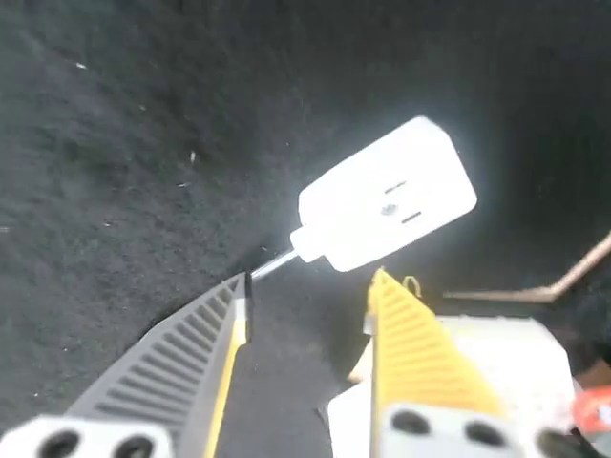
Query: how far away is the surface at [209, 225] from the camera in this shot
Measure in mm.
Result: Around 159 mm.
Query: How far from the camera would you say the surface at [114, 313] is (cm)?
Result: Around 17.3 cm.
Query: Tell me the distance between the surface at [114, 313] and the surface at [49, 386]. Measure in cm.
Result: Around 5.1 cm.
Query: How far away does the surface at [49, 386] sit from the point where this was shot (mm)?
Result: Around 188 mm.
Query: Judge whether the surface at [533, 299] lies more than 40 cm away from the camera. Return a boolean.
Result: False
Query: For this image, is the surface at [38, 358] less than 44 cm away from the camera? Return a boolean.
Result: True
